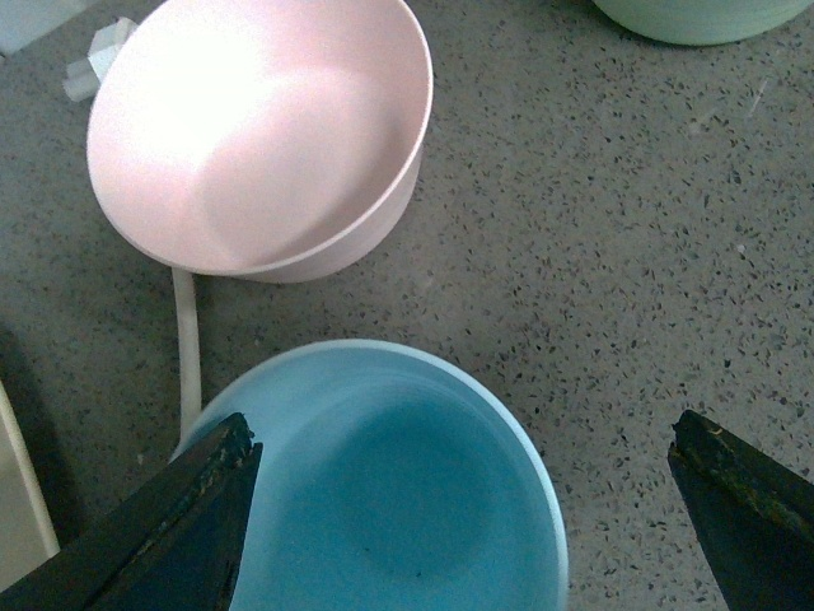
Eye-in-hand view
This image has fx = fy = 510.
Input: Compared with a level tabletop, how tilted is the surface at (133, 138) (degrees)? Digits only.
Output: 69
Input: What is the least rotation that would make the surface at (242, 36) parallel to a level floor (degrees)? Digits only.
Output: 69
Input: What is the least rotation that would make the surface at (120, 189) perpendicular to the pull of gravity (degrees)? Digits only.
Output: 70
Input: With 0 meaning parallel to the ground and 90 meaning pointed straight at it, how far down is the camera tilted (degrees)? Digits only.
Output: 71
